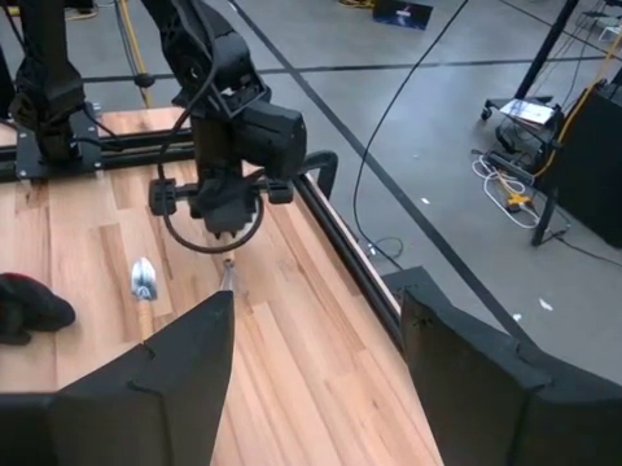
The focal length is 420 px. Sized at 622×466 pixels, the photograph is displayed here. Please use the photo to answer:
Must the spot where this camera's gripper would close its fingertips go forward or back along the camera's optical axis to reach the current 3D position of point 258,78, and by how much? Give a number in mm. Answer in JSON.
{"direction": "forward", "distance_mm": 344}

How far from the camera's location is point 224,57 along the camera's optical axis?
1.339 feet

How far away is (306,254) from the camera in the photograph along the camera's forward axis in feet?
2.05

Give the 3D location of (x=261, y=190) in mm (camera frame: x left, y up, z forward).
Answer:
(63, 53, 522)

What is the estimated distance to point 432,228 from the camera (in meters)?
2.07

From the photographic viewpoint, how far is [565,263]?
206.3 centimetres

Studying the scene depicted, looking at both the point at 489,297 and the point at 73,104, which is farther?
the point at 489,297

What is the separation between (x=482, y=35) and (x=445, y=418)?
495.4 centimetres

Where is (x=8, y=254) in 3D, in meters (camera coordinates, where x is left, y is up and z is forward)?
(0.403, -0.028, 0.526)

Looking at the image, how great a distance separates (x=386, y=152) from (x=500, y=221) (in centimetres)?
73.4

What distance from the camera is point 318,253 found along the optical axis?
632mm

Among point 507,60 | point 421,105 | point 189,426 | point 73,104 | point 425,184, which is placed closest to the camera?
point 189,426

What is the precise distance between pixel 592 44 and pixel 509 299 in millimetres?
3366

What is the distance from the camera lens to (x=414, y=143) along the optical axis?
103.46 inches

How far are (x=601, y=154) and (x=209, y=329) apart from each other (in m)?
2.52

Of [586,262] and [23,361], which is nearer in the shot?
[23,361]

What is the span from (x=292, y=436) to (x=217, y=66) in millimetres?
383

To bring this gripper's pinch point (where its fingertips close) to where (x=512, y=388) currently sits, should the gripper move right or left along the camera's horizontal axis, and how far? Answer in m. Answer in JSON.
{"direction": "right", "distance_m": 0.028}

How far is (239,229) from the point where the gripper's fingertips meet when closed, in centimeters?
40.6

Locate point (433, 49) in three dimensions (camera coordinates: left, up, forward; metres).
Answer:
(-1.084, 1.638, 3.823)

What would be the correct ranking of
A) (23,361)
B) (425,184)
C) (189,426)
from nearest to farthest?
(189,426) < (23,361) < (425,184)

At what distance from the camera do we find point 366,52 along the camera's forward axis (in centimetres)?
354.6

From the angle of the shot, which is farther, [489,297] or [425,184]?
[425,184]

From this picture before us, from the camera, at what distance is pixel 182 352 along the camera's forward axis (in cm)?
6.8

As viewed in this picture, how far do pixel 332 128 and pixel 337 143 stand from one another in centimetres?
14.8

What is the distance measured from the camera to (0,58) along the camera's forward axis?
124.7cm

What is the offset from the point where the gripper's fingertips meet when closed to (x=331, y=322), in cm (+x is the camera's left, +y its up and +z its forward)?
(-2.2, -9.8, 43.8)
